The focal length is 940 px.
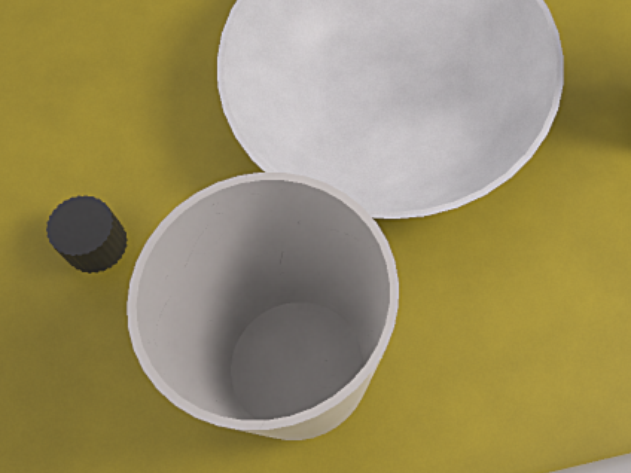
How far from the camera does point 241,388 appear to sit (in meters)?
0.417

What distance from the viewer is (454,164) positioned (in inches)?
17.39

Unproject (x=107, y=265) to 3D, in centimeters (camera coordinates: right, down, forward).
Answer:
(-9.3, 1.3, 44.3)

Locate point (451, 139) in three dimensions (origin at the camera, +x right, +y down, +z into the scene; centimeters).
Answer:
(6.6, -4.7, 45.1)

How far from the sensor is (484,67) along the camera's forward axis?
460mm

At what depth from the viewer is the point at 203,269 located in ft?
1.210

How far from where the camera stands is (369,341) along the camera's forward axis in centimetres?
38.4

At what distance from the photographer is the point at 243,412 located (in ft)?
1.317

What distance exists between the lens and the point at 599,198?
0.437 m

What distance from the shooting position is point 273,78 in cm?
45.9

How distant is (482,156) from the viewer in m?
0.435
